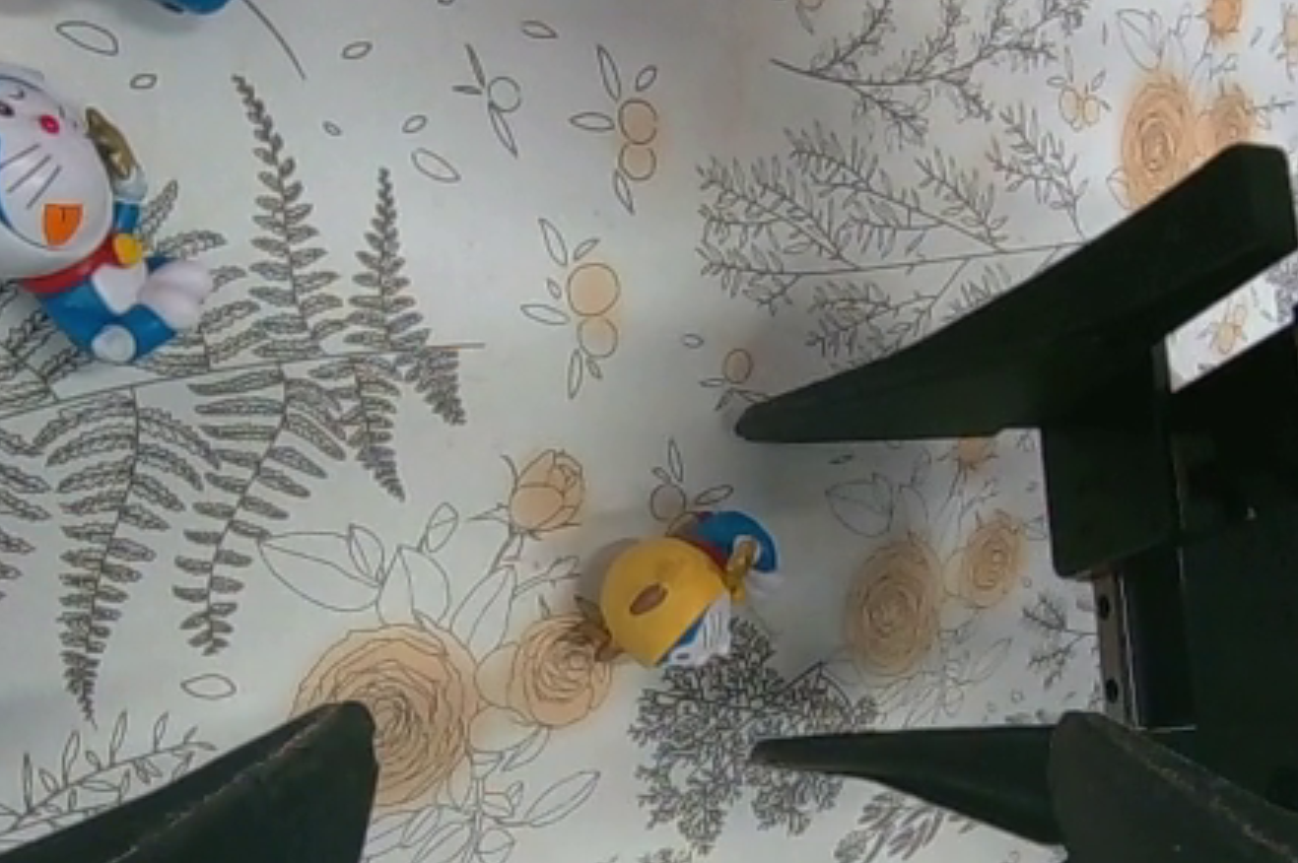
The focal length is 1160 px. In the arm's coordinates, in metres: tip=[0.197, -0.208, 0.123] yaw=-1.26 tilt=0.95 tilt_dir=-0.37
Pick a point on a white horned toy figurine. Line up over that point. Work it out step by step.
White horned toy figurine: pixel (7, 175)
Where the gripper would land: (367, 605)
Offset right in the picture ≈ -0.060 m
Offset up in the picture ≈ 0.071 m
Picture right, in the arm's axes = (cos(yaw), sin(yaw)) = (cos(-1.26), sin(-1.26)) = (0.306, -0.952)
Picture up, in the arm's axes = (-sin(yaw), cos(yaw)) = (0.952, 0.306)
Move = offset right × picture right + offset up × picture up = -0.060 × (0.306, -0.952) + 0.071 × (0.952, 0.306) = (0.049, 0.079) m
Target = tip + move = (0.197, -0.208) + (0.049, 0.079) = (0.246, -0.129) m
Distance to move = √(0.049² + 0.079²) = 0.093 m
Already lined up (within 0.02 m)? 0.093 ≥ 0.02, so no
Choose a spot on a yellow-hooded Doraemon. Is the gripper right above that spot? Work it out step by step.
Yellow-hooded Doraemon: pixel (669, 589)
Where the gripper would land: (367, 605)
Offset right in the picture ≈ 0.053 m
Offset up in the picture ≈ 0.001 m
Picture right, in the arm's axes = (cos(yaw), sin(yaw)) = (cos(-1.26), sin(-1.26)) = (0.306, -0.952)
Picture up, in the arm's axes = (-sin(yaw), cos(yaw)) = (0.952, 0.306)
Move = offset right × picture right + offset up × picture up = 0.053 × (0.306, -0.952) + 0.001 × (0.952, 0.306) = (0.017, -0.050) m
Target = tip + move = (0.197, -0.208) + (0.017, -0.050) = (0.214, -0.258) m
Distance to move = √(0.017² + (-0.050)²) = 0.053 m
Lined up (within 0.02 m)? 0.053 ≥ 0.02, so no
